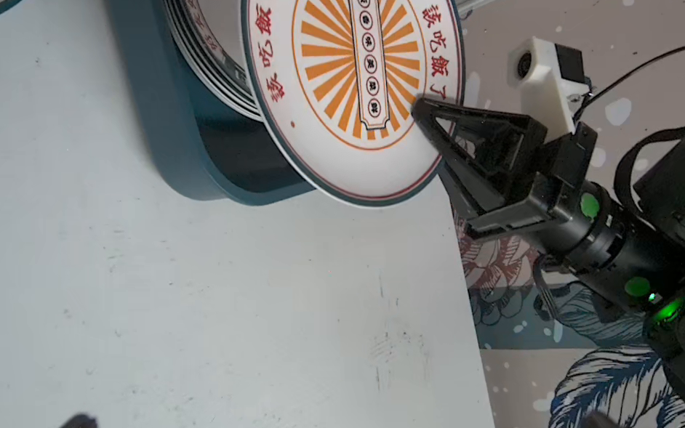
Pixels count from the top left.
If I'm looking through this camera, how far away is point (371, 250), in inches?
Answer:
21.3 in.
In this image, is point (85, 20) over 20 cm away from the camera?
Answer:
Yes.
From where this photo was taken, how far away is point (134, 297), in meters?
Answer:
0.316 m.
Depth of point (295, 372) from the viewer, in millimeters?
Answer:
424 mm.
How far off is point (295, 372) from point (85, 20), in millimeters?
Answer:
296 mm.
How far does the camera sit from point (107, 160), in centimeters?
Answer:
31.0 cm.
